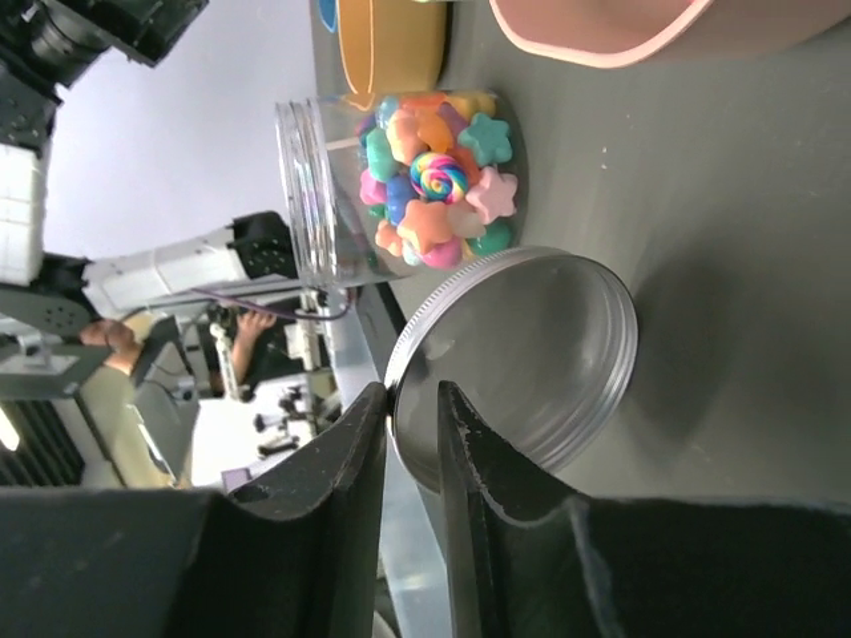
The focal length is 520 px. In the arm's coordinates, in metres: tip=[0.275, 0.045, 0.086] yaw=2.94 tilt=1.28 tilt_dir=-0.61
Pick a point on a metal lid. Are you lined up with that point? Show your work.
Metal lid: pixel (533, 328)
Where the gripper would land if lowered vertically: (499, 377)
Error right in the image: about -0.003 m
Error up in the image: about 0.014 m
Image right, in the arm's axes = (cos(yaw), sin(yaw)) = (cos(2.94), sin(2.94)) = (-0.980, 0.200)
Image up, in the arm's axes = (-sin(yaw), cos(yaw)) = (-0.200, -0.980)
Move = error right * image right + error up * image up = -0.003 * (-0.980, 0.200) + 0.014 * (-0.200, -0.980) = (0.000, -0.014) m
Goal = tip + move = (0.275, 0.045) + (0.000, -0.014) = (0.275, 0.031) m
Distance to move = sqrt(0.000^2 + (-0.014)^2) = 0.014 m
Lined up (within 0.02 m)? 0.014 < 0.02, so yes
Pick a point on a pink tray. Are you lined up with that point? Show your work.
Pink tray: pixel (604, 33)
Where the gripper would land if lowered vertically: (499, 377)
Error right in the image: about -0.005 m (measured in the arm's xy plane; from this camera angle, the point appears right of the landing spot)
Error up in the image: about 0.092 m
Image right, in the arm's axes = (cos(yaw), sin(yaw)) = (cos(2.94), sin(2.94)) = (-0.980, 0.200)
Image up, in the arm's axes = (-sin(yaw), cos(yaw)) = (-0.200, -0.980)
Move = error right * image right + error up * image up = -0.005 * (-0.980, 0.200) + 0.092 * (-0.200, -0.980) = (-0.013, -0.091) m
Goal = tip + move = (0.275, 0.045) + (-0.013, -0.091) = (0.262, -0.046) m
Distance to move = sqrt((-0.013)^2 + (-0.091)^2) = 0.092 m
Lined up (within 0.02 m)? 0.092 >= 0.02, so no
